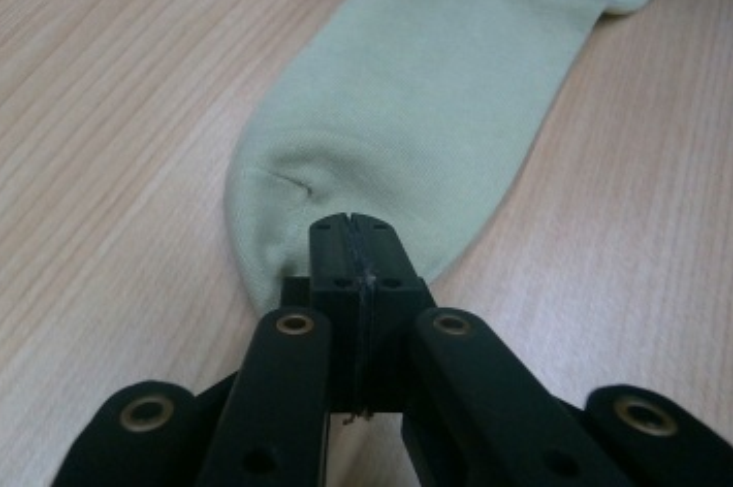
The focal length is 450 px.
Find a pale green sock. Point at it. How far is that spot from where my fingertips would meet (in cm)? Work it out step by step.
Where the fingertips would meet: pixel (344, 269), depth ≈ 11.4 cm
Pale green sock: pixel (397, 118), depth ≈ 13.2 cm
Ahead = object depth - fingertip depth = 13.2 - 11.4 = 1.8 cm
Right of the fingertips ≈ 1.7 cm
Down from the fingertips ≈ -4.3 cm
Total distance = √(ahead² + right² + down²) = √(1.8² + 1.7² + (-4.3)²) = 5.0 cm
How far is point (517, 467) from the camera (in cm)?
4.6
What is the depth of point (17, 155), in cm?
13.5
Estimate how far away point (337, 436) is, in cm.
9.7
